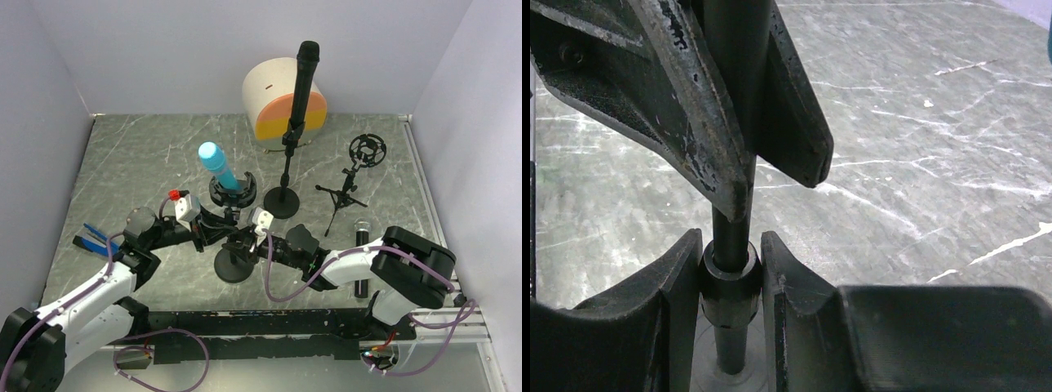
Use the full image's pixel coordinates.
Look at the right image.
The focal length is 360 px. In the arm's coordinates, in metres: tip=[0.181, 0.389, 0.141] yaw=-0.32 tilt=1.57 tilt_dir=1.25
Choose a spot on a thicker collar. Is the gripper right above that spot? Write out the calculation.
Thicker collar: pixel (730, 265)
Going straight down, the gripper lands at: (745, 339)
Offset right in the picture ≈ 0.000 m
Offset up in the picture ≈ -0.023 m (measured parallel to the ground, though from here the point appears above the landing spot)
Picture right, in the arm's axes = (cos(yaw), sin(yaw)) = (cos(-0.32), sin(-0.32)) = (0.949, -0.315)
Picture up, in the arm's axes = (-sin(yaw), cos(yaw)) = (0.315, 0.949)
Move = offset right · picture right + offset up · picture up = 0.000 · (0.949, -0.315) + (-0.023) · (0.315, 0.949) = (-0.007, -0.022) m
Goal = tip + move = (0.181, 0.389) + (-0.007, -0.022) = (0.174, 0.367) m
Distance to move = √((-0.007)² + (-0.022)²) = 0.023 m
Lined up (within 0.02 m)? 0.023 ≥ 0.02, so no
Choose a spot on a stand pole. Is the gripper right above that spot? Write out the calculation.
Stand pole: pixel (730, 232)
Going straight down, the gripper lands at: (745, 339)
Offset right in the picture ≈ 0.002 m
Offset up in the picture ≈ -0.022 m (measured parallel to the ground, though from here the point appears above the landing spot)
Picture right, in the arm's axes = (cos(yaw), sin(yaw)) = (cos(-0.32), sin(-0.32)) = (0.949, -0.315)
Picture up, in the arm's axes = (-sin(yaw), cos(yaw)) = (0.315, 0.949)
Move = offset right · picture right + offset up · picture up = 0.002 · (0.949, -0.315) + (-0.022) · (0.315, 0.949) = (-0.005, -0.022) m
Goal = tip + move = (0.181, 0.389) + (-0.005, -0.022) = (0.176, 0.367) m
Distance to move = √((-0.005)² + (-0.022)²) = 0.023 m
Lined up (within 0.02 m)? 0.023 ≥ 0.02, so no
